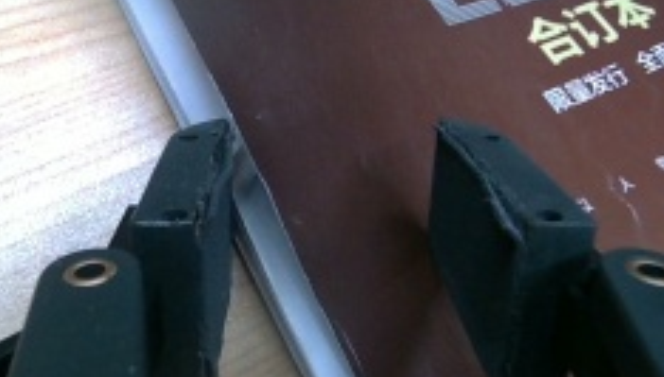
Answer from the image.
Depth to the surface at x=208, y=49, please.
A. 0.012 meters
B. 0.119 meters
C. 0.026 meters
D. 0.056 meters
B.
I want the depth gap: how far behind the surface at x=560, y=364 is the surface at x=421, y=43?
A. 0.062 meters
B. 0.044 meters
A.
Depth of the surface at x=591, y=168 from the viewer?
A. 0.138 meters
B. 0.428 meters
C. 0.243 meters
A.
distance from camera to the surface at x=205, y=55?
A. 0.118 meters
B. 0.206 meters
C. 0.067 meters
A.
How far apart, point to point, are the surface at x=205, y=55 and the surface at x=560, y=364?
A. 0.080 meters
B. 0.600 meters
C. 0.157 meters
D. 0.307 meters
A.
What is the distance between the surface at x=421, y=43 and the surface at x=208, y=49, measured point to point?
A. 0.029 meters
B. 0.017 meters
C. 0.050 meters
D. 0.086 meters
C.
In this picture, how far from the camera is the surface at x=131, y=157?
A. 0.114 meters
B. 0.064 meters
A.
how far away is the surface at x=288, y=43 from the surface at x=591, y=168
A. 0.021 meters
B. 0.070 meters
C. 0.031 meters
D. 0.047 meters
B.
